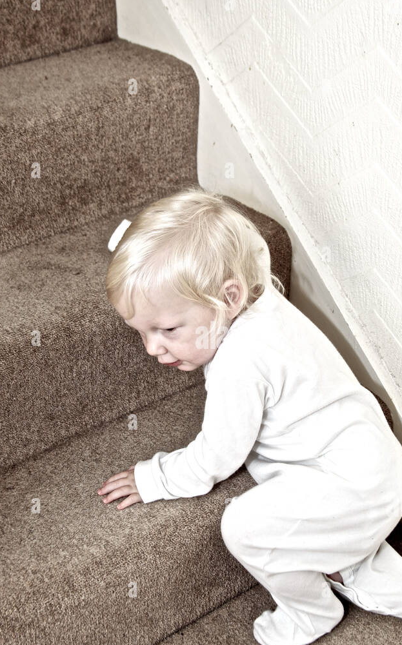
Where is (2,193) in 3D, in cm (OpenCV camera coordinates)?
(-34, -22, 138)

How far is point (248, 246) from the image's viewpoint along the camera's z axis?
3.67 ft

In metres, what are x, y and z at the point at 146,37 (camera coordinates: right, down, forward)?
(-0.11, -0.58, 1.65)

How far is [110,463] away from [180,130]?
670mm

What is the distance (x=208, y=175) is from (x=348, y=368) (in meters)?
0.59

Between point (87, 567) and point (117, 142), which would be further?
point (117, 142)

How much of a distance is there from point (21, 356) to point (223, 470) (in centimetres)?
35

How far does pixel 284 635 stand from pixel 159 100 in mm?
962

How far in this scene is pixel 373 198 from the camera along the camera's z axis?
4.06ft

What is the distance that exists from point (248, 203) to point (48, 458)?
0.60 m

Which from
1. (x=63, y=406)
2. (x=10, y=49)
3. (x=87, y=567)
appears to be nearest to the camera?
(x=87, y=567)

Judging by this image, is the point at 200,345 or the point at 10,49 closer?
the point at 200,345

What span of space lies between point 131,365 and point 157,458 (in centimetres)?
20

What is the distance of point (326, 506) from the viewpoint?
3.61 feet

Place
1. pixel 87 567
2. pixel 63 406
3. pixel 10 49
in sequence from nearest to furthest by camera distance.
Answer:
pixel 87 567
pixel 63 406
pixel 10 49

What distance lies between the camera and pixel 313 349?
113 centimetres

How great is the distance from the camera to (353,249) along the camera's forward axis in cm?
131

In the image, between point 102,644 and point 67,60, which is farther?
point 67,60

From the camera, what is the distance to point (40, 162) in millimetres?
1405

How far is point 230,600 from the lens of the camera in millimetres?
1260

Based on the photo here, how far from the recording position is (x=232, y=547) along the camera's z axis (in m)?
1.12

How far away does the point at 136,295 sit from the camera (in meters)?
1.08

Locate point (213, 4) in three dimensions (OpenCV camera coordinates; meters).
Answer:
(0.02, -0.57, 1.47)
